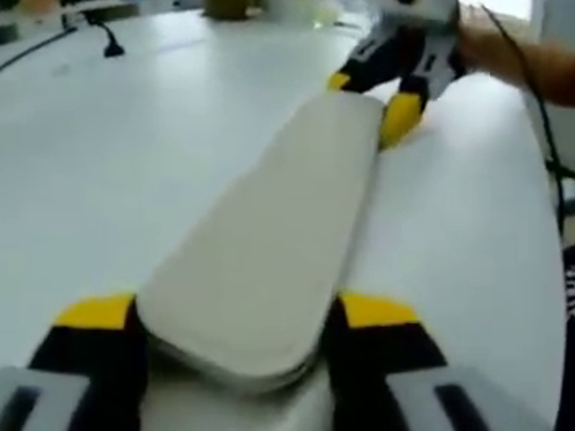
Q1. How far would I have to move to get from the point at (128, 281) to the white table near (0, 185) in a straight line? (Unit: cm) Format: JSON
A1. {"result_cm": 13.1}

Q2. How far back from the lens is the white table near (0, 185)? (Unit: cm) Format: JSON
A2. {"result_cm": 16.6}

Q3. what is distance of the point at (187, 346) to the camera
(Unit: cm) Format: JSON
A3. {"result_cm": 8.7}

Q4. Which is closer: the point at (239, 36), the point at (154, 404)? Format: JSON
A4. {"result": "point at (154, 404)"}

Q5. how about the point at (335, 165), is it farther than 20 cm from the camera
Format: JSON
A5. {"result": false}

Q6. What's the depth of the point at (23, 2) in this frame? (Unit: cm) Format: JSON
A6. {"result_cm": 170.7}

